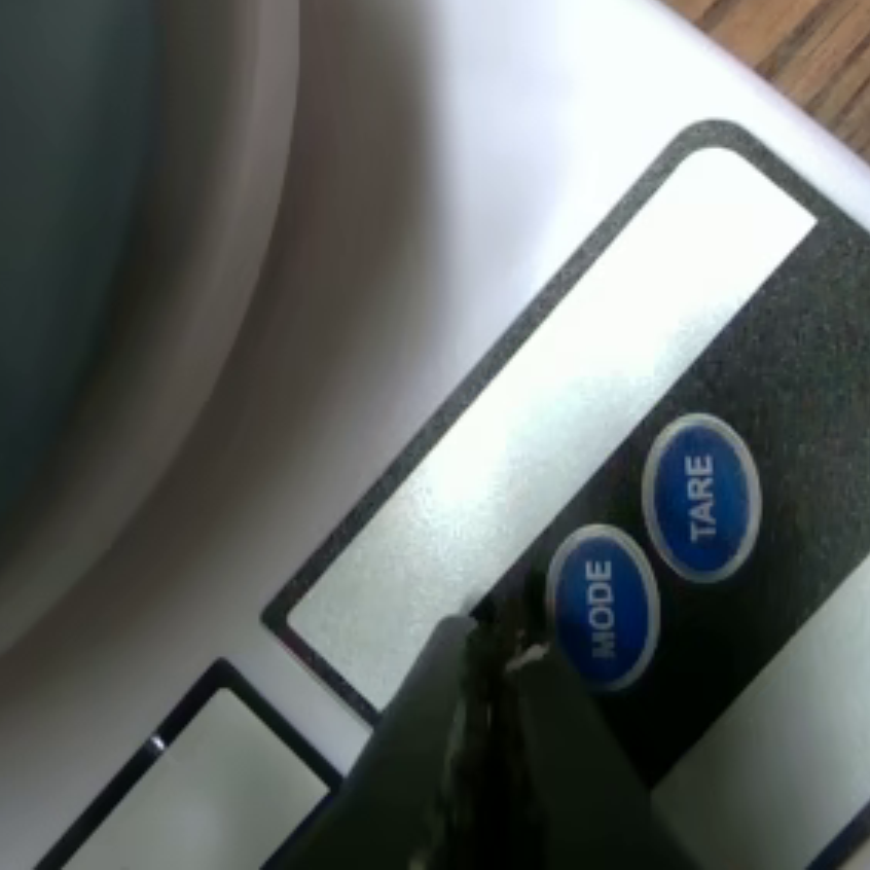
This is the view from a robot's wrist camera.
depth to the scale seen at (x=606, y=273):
97 millimeters
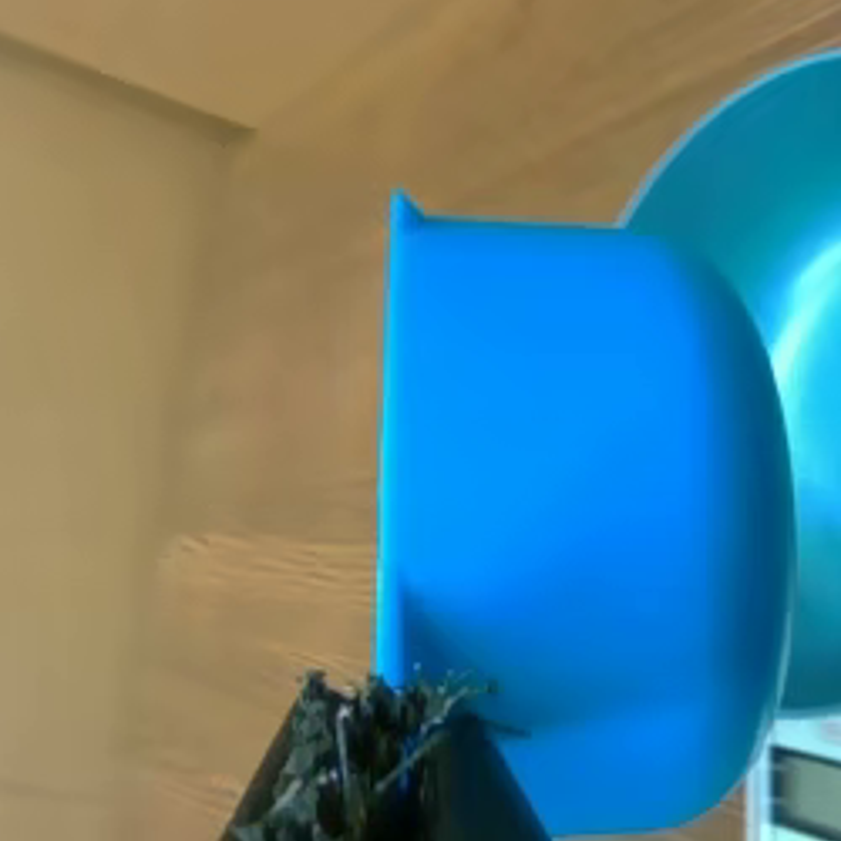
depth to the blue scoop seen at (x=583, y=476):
105 millimeters
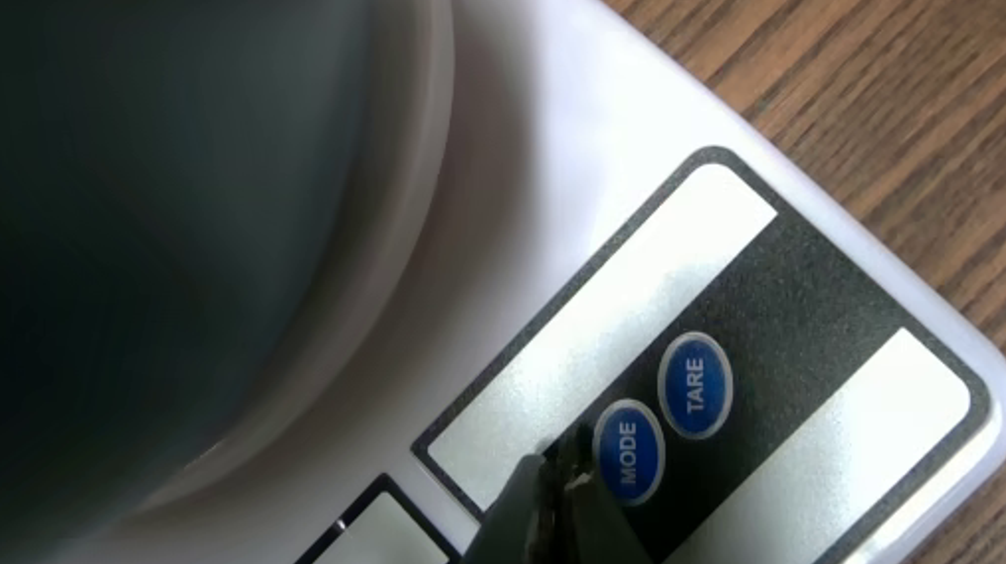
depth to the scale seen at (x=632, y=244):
99 millimeters
